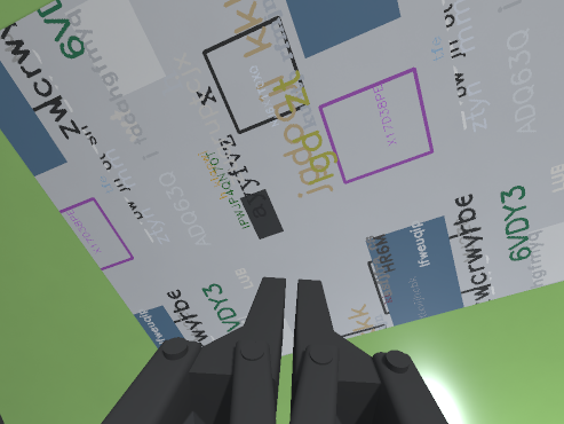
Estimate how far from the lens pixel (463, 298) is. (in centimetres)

17.5 centimetres.

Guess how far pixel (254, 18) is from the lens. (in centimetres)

13.8 centimetres.

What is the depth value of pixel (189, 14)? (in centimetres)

14.0 centimetres.

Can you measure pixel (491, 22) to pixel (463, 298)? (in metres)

0.136 metres.

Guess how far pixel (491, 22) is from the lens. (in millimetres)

130 millimetres.

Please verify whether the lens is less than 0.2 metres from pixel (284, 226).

Yes.

